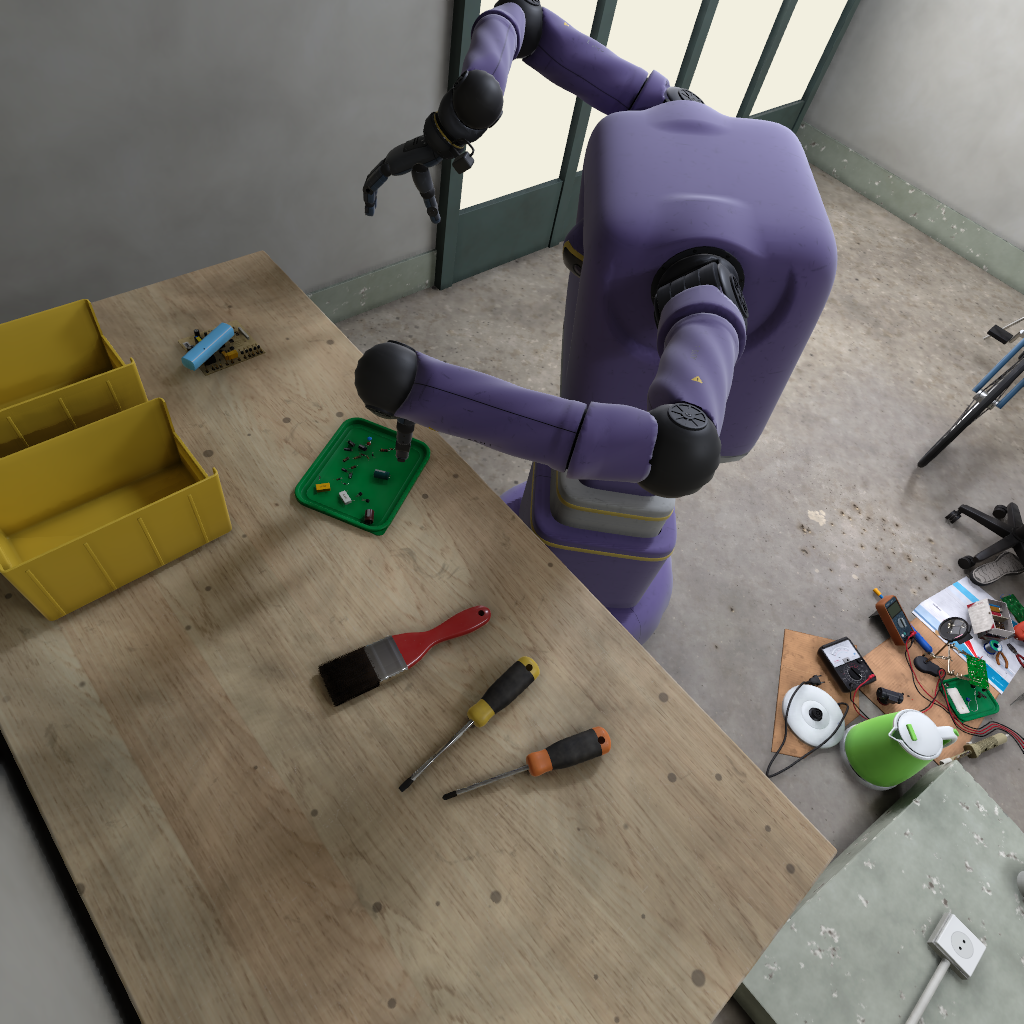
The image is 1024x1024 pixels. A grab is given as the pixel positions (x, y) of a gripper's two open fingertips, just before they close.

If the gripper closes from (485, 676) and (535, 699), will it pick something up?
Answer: Yes

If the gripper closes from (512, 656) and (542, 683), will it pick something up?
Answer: No

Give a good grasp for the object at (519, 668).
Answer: [[470, 702], [491, 728]]

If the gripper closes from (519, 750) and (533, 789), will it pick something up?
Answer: Yes

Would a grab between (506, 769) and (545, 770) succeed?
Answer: No

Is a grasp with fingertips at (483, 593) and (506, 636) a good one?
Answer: No

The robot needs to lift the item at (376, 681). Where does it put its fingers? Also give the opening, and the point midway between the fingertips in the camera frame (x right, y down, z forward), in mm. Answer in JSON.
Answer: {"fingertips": [[400, 623], [425, 671]], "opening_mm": 71, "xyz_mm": [-124, 169, 846]}

